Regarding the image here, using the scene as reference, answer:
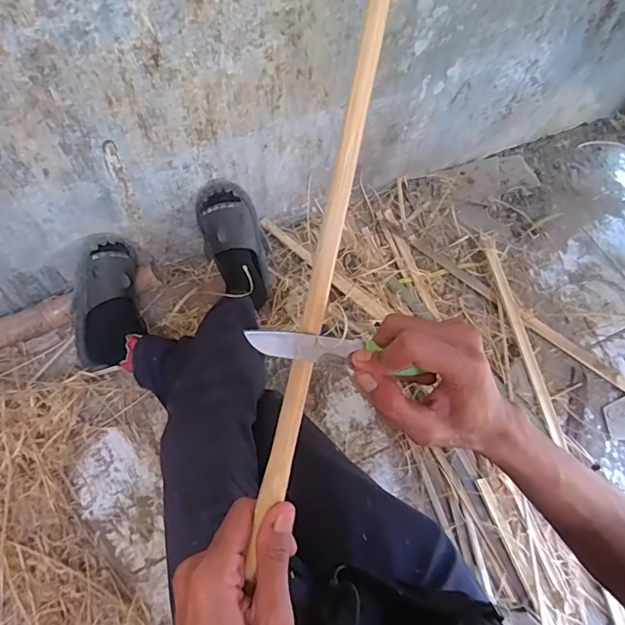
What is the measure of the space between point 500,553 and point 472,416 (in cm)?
74.2

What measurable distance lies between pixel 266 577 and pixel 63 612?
2.444 feet

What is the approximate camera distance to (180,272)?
117.0 cm

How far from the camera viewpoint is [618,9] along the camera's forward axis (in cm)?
114.0

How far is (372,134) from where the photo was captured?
44.38 inches

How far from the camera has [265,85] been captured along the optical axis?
0.849 m

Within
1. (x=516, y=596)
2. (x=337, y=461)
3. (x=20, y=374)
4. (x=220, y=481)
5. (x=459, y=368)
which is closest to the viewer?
(x=459, y=368)

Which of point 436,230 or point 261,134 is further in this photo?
point 436,230

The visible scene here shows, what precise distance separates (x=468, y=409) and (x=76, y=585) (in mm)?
853

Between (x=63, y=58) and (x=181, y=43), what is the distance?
0.170 m

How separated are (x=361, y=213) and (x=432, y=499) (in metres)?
0.725

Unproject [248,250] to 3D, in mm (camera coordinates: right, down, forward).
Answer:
(-141, -138, 1026)

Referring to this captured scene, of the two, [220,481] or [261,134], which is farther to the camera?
[261,134]

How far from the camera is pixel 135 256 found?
3.523ft

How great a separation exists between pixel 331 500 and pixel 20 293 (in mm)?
838

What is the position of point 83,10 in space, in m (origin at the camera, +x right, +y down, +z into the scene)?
(-0.309, -0.409, 0.621)

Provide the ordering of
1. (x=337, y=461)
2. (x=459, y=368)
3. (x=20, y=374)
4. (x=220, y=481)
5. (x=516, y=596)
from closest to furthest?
(x=459, y=368) < (x=220, y=481) < (x=337, y=461) < (x=516, y=596) < (x=20, y=374)

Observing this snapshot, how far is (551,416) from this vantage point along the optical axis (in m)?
1.008

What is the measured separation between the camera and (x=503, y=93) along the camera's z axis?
47.20 inches

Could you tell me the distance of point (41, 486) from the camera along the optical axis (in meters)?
0.910

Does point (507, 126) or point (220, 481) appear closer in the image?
point (220, 481)

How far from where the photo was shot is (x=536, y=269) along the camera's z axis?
123.4cm

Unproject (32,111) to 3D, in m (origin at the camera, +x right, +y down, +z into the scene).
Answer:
(-0.426, -0.307, 0.707)
